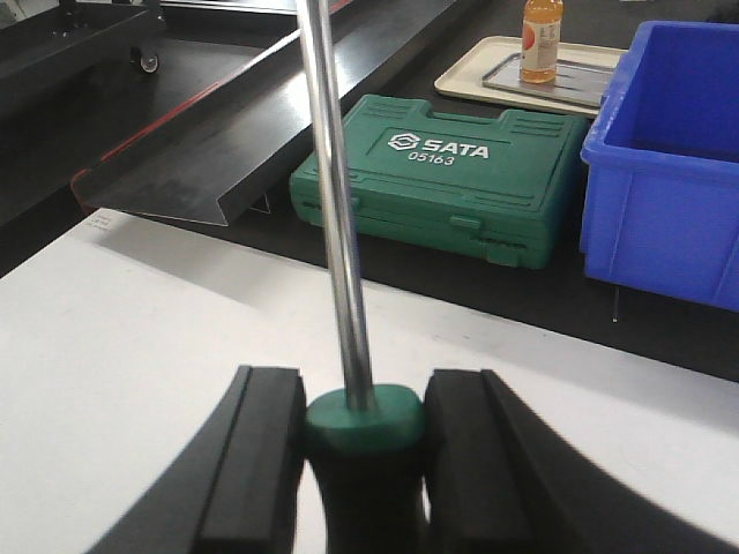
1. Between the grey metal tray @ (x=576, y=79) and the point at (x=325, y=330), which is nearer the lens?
The point at (x=325, y=330)
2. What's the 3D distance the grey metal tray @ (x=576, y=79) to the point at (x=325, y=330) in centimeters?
Roughly 65.4 cm
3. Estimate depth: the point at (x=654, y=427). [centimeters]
Roughly 54.1 cm
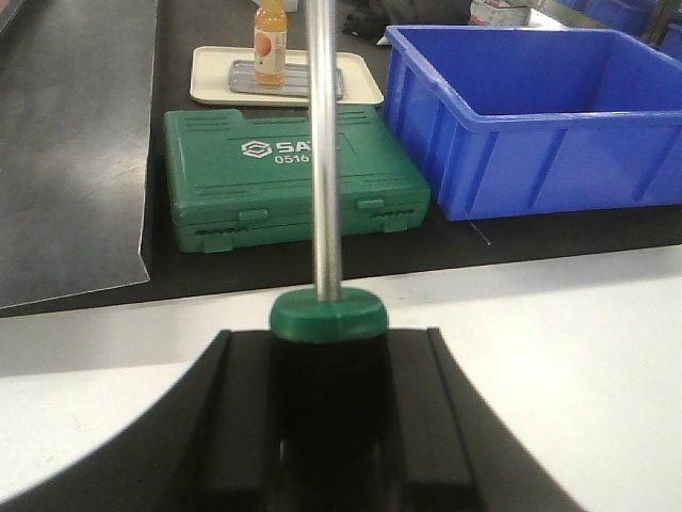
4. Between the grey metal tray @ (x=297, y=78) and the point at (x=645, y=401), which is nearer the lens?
The point at (x=645, y=401)
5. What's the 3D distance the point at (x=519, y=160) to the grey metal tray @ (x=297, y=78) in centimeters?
Roughly 53.2 cm
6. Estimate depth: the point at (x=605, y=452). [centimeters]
Roughly 54.5 cm
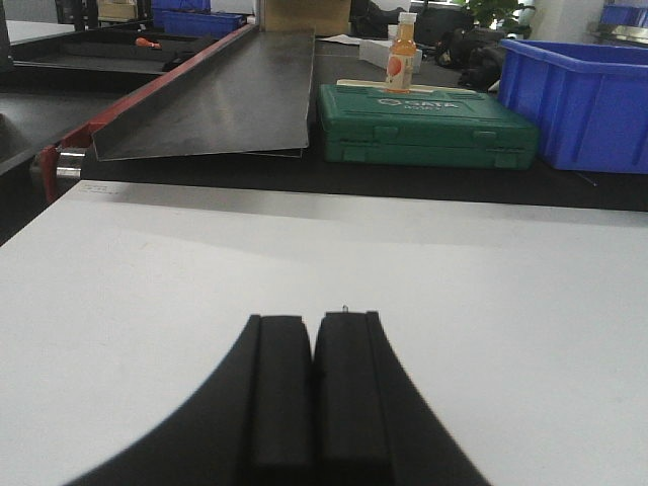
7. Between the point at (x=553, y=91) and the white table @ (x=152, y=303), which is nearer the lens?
The white table @ (x=152, y=303)
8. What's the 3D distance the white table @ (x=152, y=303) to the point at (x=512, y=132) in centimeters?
Roughly 59.2 cm
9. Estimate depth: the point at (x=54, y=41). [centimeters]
Roughly 223.5 cm
